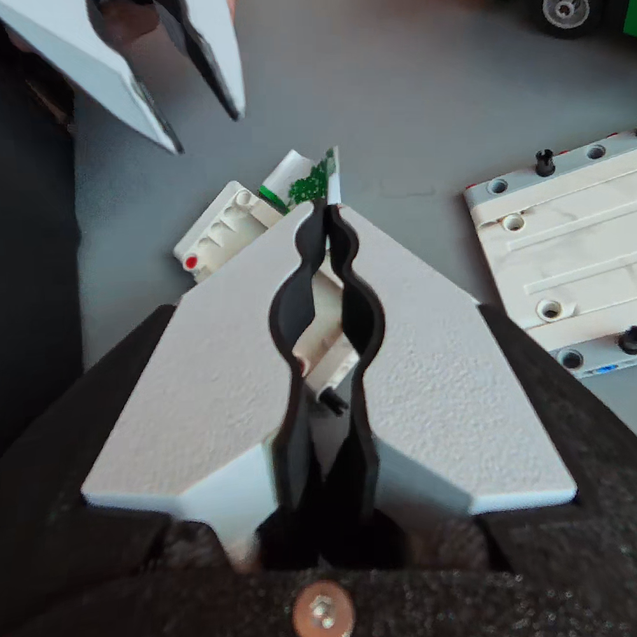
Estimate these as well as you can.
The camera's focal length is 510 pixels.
The camera depth at the spot at column 567, row 531 is 0.063 m.
For the spot at column 434, row 310 versus the spot at column 576, row 49, the deeper object is the spot at column 576, row 49.
The distance from the camera to the spot at column 146, row 528 comes out to 0.065 m.
